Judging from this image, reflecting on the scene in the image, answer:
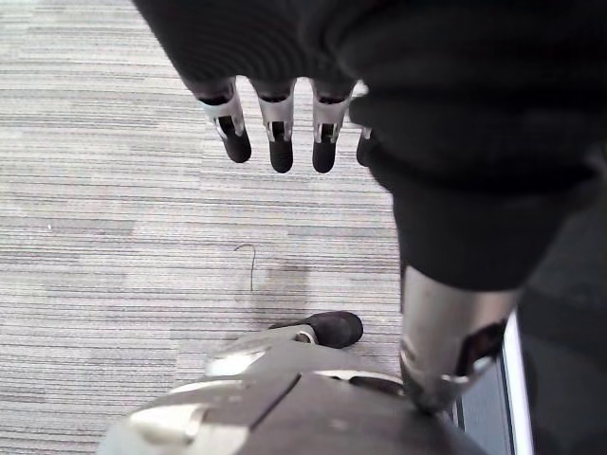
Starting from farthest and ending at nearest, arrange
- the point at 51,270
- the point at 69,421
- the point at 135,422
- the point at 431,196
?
the point at 51,270
the point at 69,421
the point at 135,422
the point at 431,196

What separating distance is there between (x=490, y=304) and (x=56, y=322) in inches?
28.20

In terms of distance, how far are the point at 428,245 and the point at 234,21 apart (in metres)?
0.07

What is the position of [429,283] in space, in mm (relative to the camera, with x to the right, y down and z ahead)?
(30, 12, 73)

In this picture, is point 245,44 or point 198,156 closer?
point 245,44

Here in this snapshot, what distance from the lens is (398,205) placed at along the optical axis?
0.07 metres

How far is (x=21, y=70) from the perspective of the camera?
0.66m

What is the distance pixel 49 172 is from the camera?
1.985 ft

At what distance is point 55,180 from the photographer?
0.60 m

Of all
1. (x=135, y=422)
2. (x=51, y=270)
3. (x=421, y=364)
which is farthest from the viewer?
(x=51, y=270)

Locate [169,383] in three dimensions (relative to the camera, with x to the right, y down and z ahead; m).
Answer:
(-0.260, 0.269, 0.525)

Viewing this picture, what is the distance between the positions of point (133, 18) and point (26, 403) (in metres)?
0.87

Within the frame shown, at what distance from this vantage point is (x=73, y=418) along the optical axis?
1.646 feet

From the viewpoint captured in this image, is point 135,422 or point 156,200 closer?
point 135,422

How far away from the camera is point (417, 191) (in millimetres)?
63

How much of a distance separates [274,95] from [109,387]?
62.2 centimetres

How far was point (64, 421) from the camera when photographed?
500 millimetres

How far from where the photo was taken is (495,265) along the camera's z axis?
65mm

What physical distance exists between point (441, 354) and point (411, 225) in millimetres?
41

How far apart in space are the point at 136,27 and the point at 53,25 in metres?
0.21

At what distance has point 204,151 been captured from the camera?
2.099ft

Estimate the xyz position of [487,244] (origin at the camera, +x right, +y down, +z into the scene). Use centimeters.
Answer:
(3.8, 0.2, 6.2)

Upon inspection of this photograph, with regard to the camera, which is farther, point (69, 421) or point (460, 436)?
point (69, 421)
